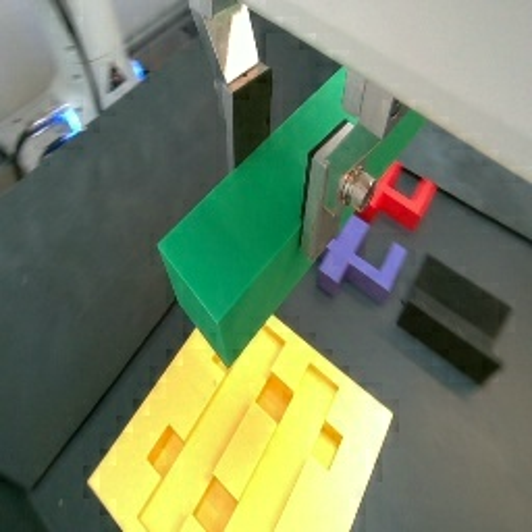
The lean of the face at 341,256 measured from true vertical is 89 deg.
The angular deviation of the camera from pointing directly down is 36 deg.
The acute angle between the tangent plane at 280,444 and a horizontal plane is 3 deg.
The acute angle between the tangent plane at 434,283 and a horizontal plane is 51 deg.
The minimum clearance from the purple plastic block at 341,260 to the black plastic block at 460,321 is 1.0 inches.
